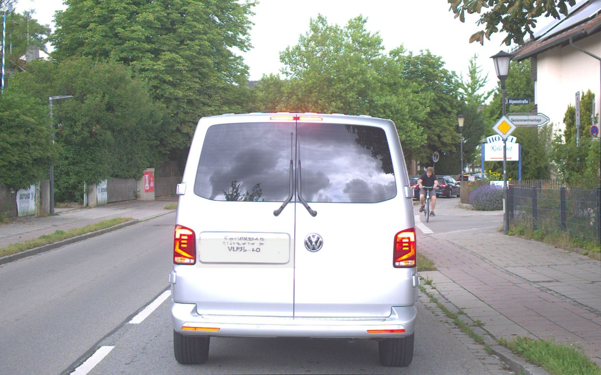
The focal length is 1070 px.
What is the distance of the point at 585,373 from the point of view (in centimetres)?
735

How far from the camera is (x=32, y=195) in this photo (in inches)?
1214

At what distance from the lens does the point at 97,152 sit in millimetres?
41341

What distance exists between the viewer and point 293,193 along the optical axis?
762cm

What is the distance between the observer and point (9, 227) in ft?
84.6

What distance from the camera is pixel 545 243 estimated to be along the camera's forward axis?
68.7 feet

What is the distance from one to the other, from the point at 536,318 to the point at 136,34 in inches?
1707

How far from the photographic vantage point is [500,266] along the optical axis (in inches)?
669

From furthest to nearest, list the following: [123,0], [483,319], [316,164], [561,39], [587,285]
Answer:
1. [123,0]
2. [561,39]
3. [587,285]
4. [483,319]
5. [316,164]

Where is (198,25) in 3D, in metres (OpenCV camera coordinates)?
(-5.08, -7.97, 54.35)

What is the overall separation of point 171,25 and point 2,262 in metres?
37.8

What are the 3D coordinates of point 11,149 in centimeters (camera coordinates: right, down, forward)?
(-770, -91, 2873)

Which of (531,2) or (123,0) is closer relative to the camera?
(531,2)

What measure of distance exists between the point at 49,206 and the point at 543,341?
25155mm

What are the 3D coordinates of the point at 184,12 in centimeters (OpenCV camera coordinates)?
(-578, -866, 5434)

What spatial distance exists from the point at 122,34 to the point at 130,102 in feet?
42.7

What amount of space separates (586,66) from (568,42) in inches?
94.6

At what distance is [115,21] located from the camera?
53.8 meters

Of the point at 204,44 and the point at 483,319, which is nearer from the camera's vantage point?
the point at 483,319

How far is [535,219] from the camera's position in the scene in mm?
23004

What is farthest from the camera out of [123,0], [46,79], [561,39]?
[123,0]

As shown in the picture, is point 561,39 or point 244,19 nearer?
point 561,39

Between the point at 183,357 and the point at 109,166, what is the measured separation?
112ft
